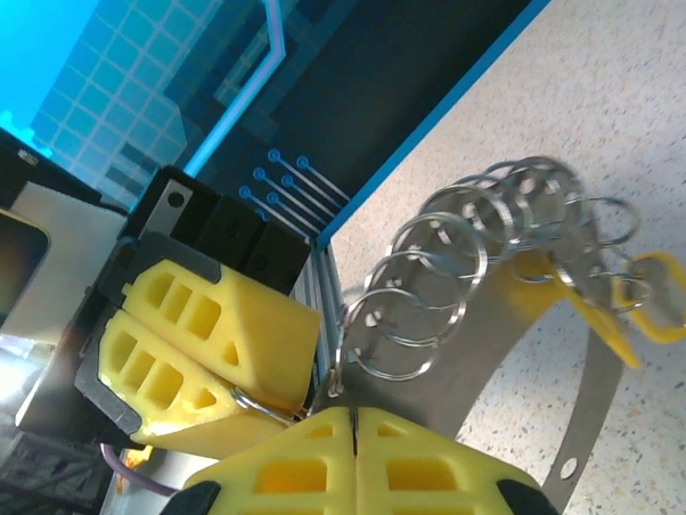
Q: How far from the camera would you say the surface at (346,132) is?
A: 65.8 cm.
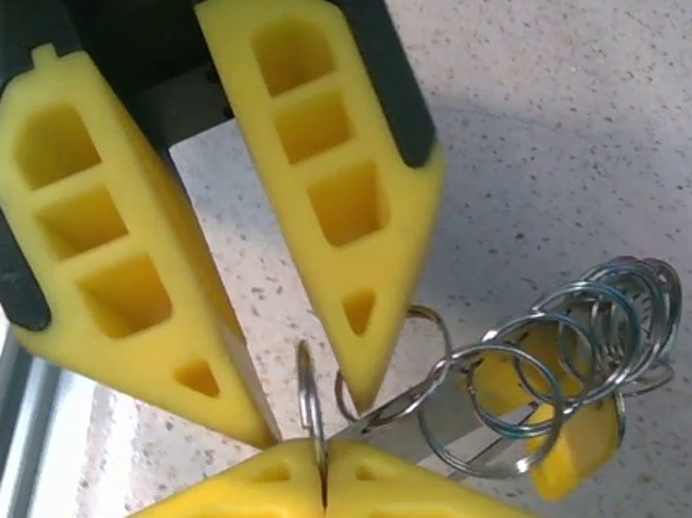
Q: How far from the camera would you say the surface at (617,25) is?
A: 39.4 cm.
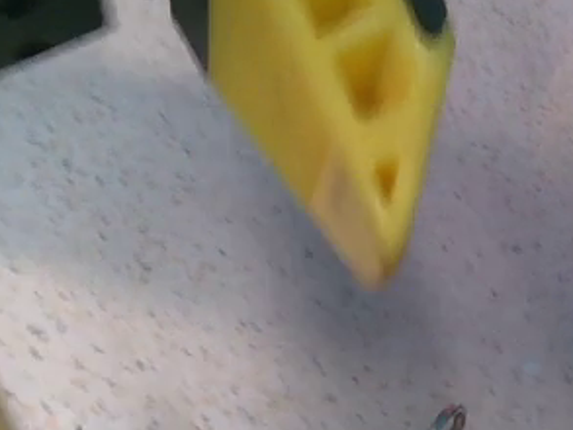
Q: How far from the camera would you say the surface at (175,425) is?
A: 31.9 cm.
